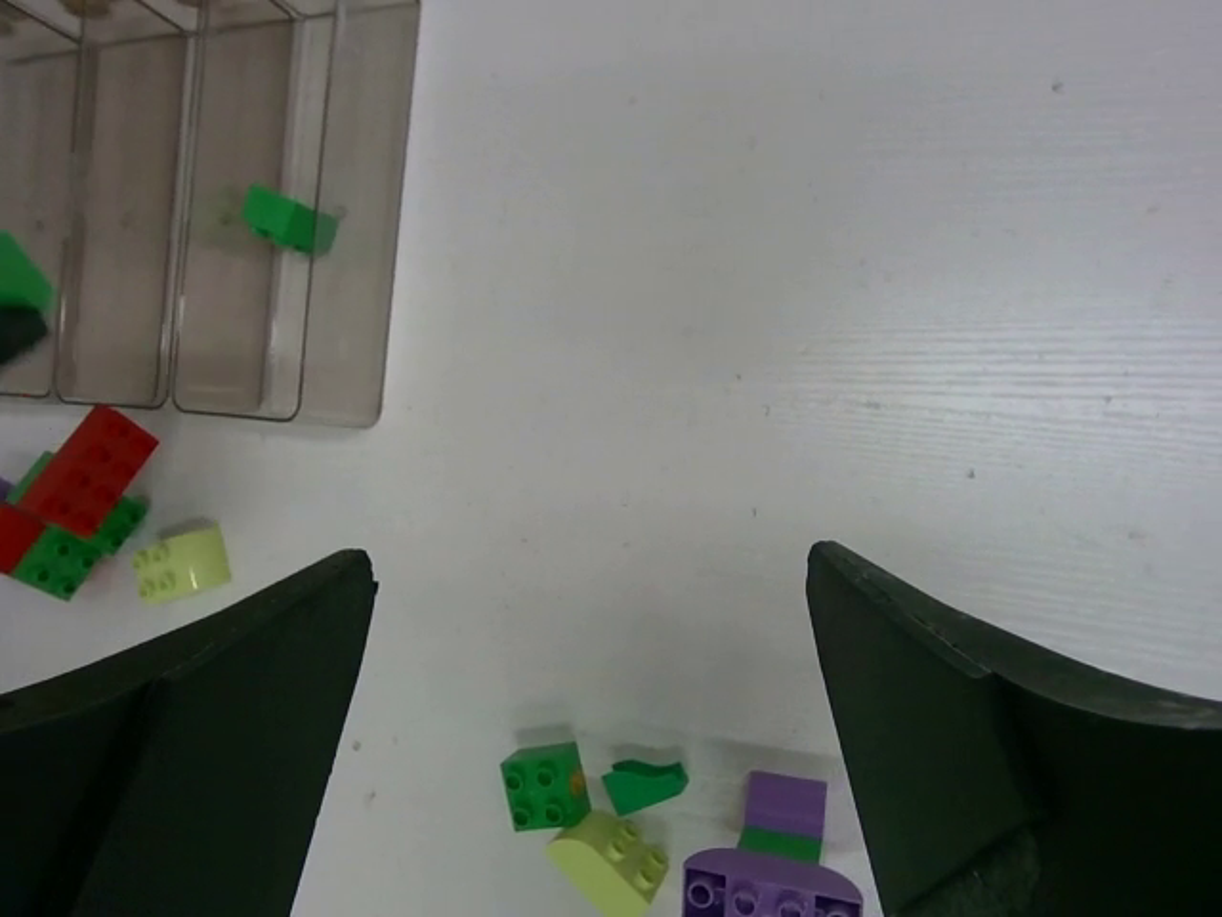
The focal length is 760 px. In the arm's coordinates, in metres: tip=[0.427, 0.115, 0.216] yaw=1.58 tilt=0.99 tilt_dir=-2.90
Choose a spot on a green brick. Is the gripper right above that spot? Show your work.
Green brick: pixel (545, 778)
Where the gripper would land: (751, 540)
Gap right in the image ≈ -0.091 m
Gap up in the image ≈ -0.105 m
Image right, in the arm's axes = (cos(yaw), sin(yaw)) = (cos(1.58), sin(1.58)) = (-0.009, 1.000)
Image up, in the arm's axes = (-sin(yaw), cos(yaw)) = (-1.000, -0.009)
Move = gap right · image right + gap up · image up = -0.091 · (-0.009, 1.000) + (-0.105) · (-1.000, -0.009) = (0.106, -0.090) m
Target = tip + move = (0.427, 0.115) + (0.106, -0.090) = (0.533, 0.025) m
Distance to move = √(0.106² + (-0.090)²) = 0.139 m
Lined up (within 0.02 m)? 0.139 ≥ 0.02, so no
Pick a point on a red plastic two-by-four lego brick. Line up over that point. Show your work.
Red plastic two-by-four lego brick: pixel (83, 482)
Where the gripper would land: (751, 540)
Gap right in the image ≈ -0.333 m
Gap up in the image ≈ 0.032 m
Image right, in the arm's axes = (cos(yaw), sin(yaw)) = (cos(1.58), sin(1.58)) = (-0.009, 1.000)
Image up, in the arm's axes = (-sin(yaw), cos(yaw)) = (-1.000, -0.009)
Move = gap right · image right + gap up · image up = -0.333 · (-0.009, 1.000) + 0.032 · (-1.000, -0.009) = (-0.029, -0.333) m
Target = tip + move = (0.427, 0.115) + (-0.029, -0.333) = (0.398, -0.218) m
Distance to move = √((-0.029)² + (-0.333)²) = 0.334 m
Lined up to begin with (within 0.02 m)? 0.334 ≥ 0.02, so no
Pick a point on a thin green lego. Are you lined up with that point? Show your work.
Thin green lego: pixel (308, 230)
Where the gripper would land: (751, 540)
Gap right in the image ≈ -0.212 m
Gap up in the image ≈ 0.156 m
Image right, in the arm's axes = (cos(yaw), sin(yaw)) = (cos(1.58), sin(1.58)) = (-0.009, 1.000)
Image up, in the arm's axes = (-sin(yaw), cos(yaw)) = (-1.000, -0.009)
Move = gap right · image right + gap up · image up = -0.212 · (-0.009, 1.000) + 0.156 · (-1.000, -0.009) = (-0.154, -0.213) m
Target = tip + move = (0.427, 0.115) + (-0.154, -0.213) = (0.273, -0.098) m
Distance to move = √((-0.154)² + (-0.213)²) = 0.263 m
Lined up (within 0.02 m)? 0.263 ≥ 0.02, so no
